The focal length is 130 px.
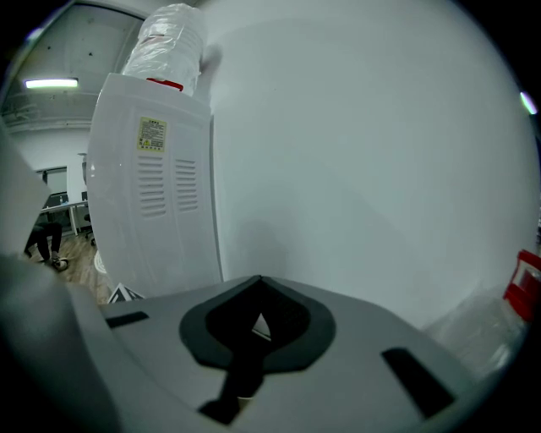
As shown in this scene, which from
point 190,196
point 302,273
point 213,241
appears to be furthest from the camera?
point 213,241

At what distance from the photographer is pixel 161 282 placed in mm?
210

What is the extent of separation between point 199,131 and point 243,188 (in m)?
0.188

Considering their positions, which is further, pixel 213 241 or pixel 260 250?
pixel 213 241

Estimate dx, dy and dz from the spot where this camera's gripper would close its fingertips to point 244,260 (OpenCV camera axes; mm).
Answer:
(-51, 60, 207)

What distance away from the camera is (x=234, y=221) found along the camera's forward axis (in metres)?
0.304

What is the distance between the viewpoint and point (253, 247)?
11.47 inches

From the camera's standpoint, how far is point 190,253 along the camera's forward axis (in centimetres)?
27.9

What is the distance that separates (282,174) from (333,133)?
113 mm

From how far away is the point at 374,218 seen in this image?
168 mm

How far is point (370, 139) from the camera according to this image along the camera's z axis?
149 millimetres

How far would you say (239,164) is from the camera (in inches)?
10.56

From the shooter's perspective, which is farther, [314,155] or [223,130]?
[223,130]

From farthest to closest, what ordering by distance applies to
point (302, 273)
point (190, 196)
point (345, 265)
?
1. point (190, 196)
2. point (302, 273)
3. point (345, 265)

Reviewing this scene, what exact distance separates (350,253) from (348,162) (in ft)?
0.498

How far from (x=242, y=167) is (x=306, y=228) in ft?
0.609

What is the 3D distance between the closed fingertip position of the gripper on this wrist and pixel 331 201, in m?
0.164

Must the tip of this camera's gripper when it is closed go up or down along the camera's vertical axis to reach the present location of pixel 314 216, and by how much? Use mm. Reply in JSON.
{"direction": "up", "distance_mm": 51}

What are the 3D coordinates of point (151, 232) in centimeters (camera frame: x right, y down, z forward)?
(-22.4, 3.2, 19.5)

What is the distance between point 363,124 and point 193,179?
355 mm

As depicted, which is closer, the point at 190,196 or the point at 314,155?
the point at 314,155

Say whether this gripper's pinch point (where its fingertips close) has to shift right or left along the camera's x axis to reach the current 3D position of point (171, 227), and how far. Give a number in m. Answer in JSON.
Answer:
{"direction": "left", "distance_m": 0.197}

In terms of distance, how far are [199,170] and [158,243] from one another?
0.190 m

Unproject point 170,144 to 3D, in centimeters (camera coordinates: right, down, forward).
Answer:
(-20.3, -15.0, 20.8)

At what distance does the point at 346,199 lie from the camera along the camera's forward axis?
0.186 m

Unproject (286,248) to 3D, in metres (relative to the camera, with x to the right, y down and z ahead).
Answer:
(0.038, 0.066, 0.252)

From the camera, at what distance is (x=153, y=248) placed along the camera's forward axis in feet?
0.651
